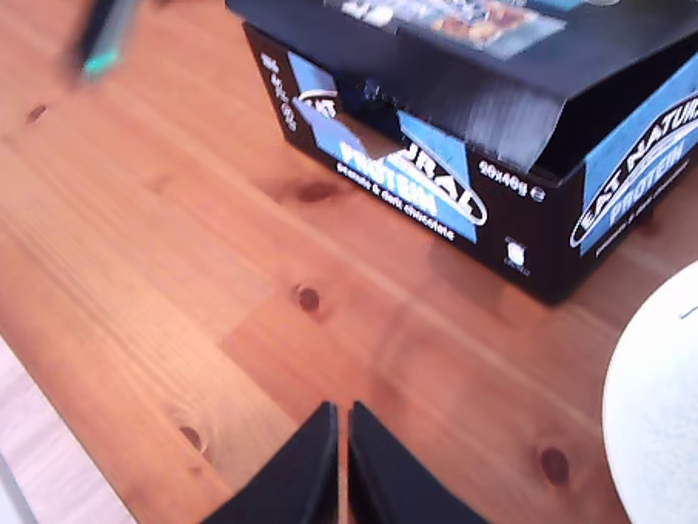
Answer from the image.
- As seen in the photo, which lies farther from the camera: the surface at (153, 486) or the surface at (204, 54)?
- the surface at (204, 54)
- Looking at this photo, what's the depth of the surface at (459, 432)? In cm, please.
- approx. 32.4cm
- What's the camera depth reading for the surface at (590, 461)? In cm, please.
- approx. 30.2cm
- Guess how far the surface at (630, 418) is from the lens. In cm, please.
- approx. 28.3cm
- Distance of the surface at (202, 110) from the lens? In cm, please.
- approx. 53.0cm
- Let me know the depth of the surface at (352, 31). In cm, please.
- approx. 35.2cm
